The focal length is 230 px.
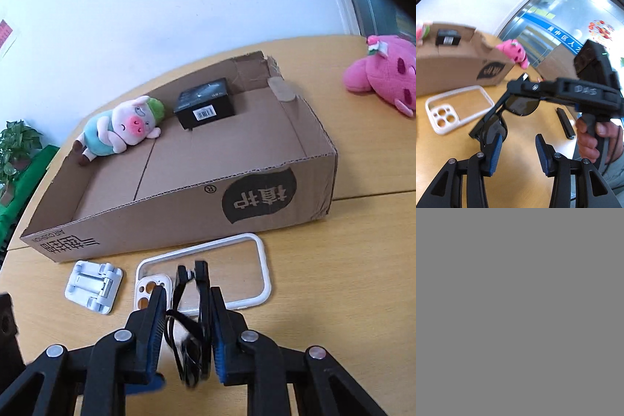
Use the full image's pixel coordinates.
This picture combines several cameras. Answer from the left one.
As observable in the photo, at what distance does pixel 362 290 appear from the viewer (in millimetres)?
154

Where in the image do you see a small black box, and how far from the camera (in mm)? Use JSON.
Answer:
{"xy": [206, 102], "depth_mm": 346}

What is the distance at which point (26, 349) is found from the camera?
24.3 cm

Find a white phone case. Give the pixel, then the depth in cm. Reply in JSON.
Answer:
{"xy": [259, 264], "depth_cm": 20.9}

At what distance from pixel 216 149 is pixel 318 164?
0.20m

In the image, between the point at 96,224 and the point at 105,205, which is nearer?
the point at 96,224

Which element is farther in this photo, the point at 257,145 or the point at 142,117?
the point at 142,117

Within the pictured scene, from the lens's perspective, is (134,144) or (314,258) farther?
(134,144)

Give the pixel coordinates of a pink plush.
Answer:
(405, 77)

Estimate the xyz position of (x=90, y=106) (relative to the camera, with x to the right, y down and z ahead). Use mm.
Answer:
(-574, -532, 945)

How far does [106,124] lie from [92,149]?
75mm

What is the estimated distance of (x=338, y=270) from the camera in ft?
0.57

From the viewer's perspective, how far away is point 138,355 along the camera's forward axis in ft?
0.20

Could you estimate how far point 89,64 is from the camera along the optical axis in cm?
76.0

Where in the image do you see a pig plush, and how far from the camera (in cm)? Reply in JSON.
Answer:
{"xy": [122, 129], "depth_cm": 39.6}

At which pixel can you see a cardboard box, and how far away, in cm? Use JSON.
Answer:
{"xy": [221, 169], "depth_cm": 30.0}

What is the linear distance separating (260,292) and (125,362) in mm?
155

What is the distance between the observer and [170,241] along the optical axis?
241mm

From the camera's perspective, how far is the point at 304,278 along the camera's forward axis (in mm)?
183

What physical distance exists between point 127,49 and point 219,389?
41.86 inches

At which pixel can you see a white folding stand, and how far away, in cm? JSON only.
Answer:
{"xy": [95, 282], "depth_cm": 24.6}

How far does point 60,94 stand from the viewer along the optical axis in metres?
0.86

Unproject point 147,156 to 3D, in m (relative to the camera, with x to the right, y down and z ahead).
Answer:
(-0.111, -0.096, 0.399)
